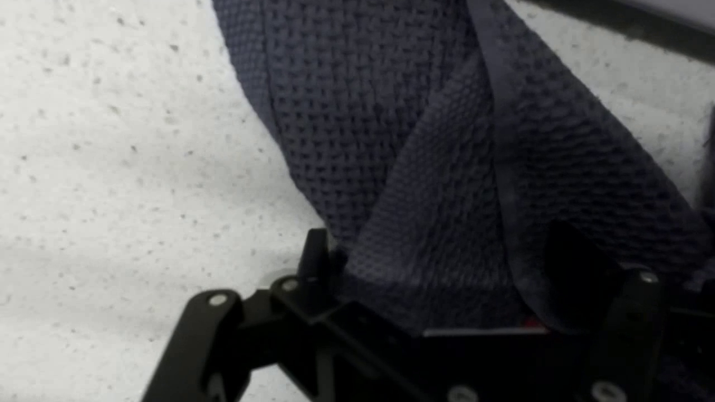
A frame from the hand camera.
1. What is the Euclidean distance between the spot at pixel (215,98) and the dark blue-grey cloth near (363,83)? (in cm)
about 5 cm
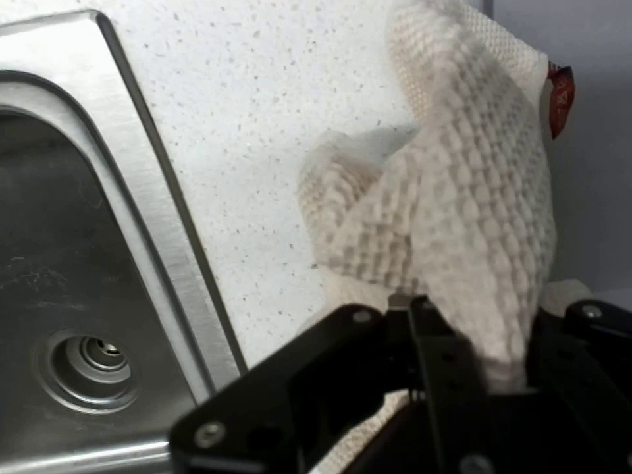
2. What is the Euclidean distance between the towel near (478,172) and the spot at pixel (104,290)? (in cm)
about 46 cm
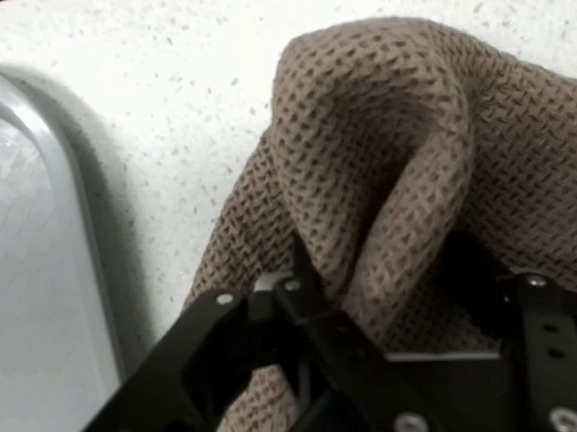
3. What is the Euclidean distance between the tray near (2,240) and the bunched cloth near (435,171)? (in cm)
about 19 cm
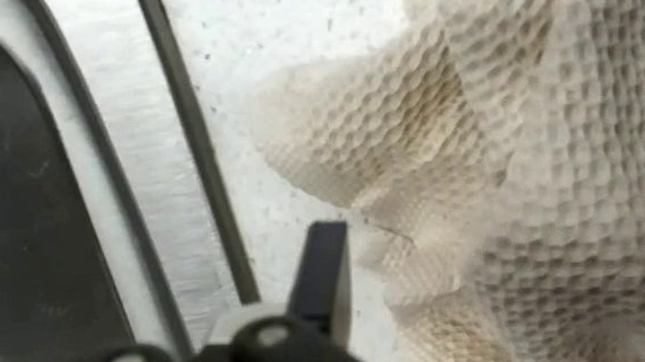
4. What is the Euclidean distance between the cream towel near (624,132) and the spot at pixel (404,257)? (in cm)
about 11 cm
